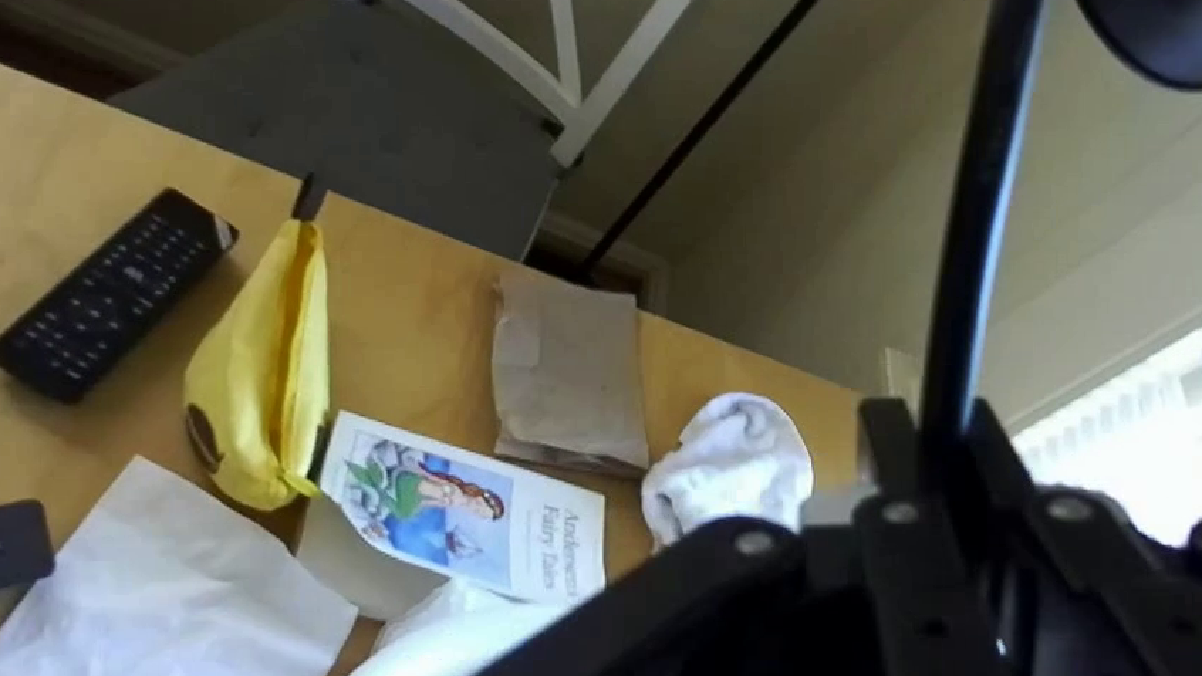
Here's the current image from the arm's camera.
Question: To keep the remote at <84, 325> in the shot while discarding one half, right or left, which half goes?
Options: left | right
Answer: right

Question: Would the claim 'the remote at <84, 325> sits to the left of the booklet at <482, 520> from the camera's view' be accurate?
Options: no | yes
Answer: yes

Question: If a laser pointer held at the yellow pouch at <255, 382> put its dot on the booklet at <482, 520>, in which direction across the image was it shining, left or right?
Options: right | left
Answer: right

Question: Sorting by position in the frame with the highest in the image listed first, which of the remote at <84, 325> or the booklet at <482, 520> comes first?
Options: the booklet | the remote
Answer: the remote

